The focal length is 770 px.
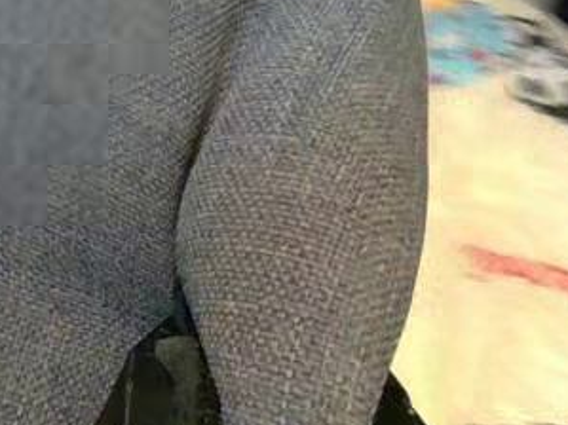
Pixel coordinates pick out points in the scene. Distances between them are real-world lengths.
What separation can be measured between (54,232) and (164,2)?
37 mm

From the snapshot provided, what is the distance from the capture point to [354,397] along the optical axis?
0.073 meters

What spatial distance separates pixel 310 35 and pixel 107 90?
0.095 ft

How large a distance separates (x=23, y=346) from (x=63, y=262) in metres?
0.013

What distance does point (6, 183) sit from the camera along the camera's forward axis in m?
0.102

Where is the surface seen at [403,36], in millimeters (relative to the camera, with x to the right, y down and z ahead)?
(16, -24, 111)

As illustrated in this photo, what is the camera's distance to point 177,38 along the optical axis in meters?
0.110

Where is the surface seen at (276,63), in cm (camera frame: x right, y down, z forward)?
(-0.1, -2.0, 10.4)

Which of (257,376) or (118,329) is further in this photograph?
(118,329)

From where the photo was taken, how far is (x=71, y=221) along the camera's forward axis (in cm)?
10.3

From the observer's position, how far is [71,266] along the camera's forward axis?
0.339ft

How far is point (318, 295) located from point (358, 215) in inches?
0.48

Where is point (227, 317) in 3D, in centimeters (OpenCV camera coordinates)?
(-0.6, 1.1, 8.1)

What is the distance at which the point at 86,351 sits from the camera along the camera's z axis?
10.0cm

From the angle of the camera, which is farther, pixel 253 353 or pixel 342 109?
pixel 342 109

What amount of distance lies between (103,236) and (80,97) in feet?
0.065

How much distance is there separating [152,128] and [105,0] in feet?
0.066

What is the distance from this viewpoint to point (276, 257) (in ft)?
0.271

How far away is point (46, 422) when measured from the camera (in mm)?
92

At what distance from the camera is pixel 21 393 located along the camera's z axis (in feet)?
0.304
